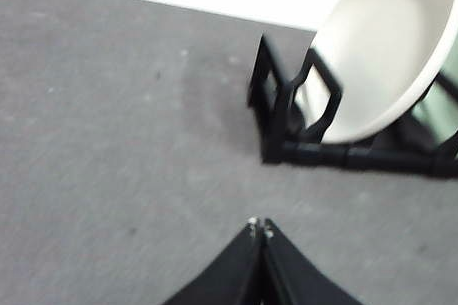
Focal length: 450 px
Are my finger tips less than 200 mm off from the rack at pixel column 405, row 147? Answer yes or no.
no

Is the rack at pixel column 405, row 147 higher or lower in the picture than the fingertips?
higher

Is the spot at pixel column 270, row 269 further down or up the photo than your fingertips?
down

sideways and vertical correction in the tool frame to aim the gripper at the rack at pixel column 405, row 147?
148 mm right; 96 mm down

